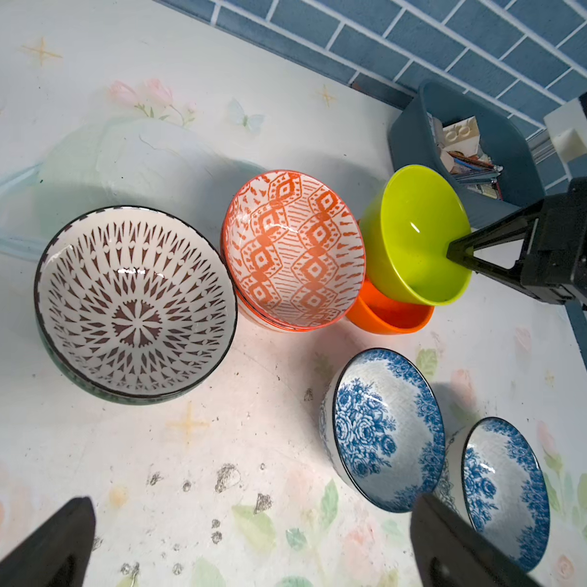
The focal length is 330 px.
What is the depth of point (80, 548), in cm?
8.3
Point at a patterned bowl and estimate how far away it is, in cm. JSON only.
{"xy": [291, 249], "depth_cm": 29.5}
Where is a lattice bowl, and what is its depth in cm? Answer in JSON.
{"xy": [134, 300], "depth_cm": 23.7}
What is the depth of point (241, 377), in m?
0.279
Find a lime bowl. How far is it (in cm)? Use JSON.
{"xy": [414, 238], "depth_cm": 31.4}
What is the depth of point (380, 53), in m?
0.455
